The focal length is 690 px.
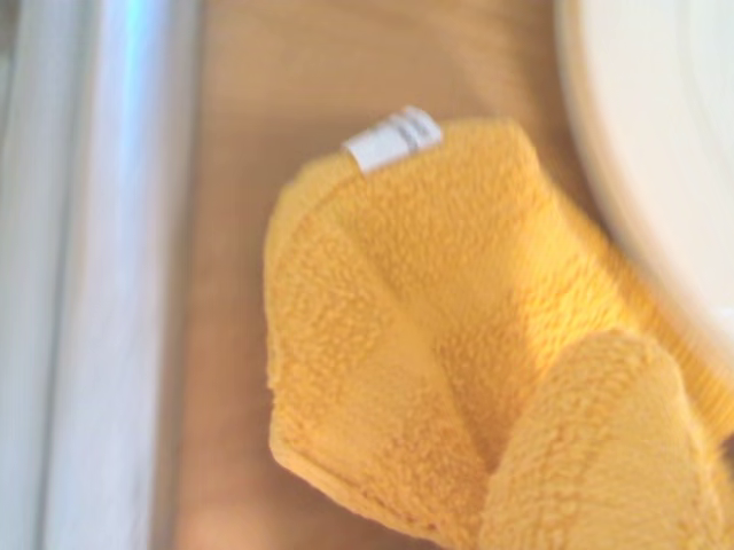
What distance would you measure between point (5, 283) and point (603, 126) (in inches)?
6.02

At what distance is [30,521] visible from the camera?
143 mm

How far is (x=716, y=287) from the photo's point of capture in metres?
0.18

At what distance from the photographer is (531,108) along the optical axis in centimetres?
20.2

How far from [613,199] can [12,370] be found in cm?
15.2

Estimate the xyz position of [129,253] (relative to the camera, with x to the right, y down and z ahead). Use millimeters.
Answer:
(-57, -6, 159)

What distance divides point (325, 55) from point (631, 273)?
101mm

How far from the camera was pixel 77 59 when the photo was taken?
0.541 feet

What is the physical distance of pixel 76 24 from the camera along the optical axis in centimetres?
16.6

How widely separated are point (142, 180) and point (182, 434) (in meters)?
0.06

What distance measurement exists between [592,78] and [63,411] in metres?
0.16

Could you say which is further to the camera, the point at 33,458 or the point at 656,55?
the point at 656,55

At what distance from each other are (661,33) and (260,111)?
0.394 ft

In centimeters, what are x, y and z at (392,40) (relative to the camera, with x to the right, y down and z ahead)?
(0.5, -6.9, 19.9)

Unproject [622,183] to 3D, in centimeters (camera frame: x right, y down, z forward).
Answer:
(6.5, -2.5, 18.4)

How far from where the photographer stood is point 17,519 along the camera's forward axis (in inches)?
5.64

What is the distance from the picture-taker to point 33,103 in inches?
6.34

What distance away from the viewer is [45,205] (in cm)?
15.6

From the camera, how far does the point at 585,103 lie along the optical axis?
190mm
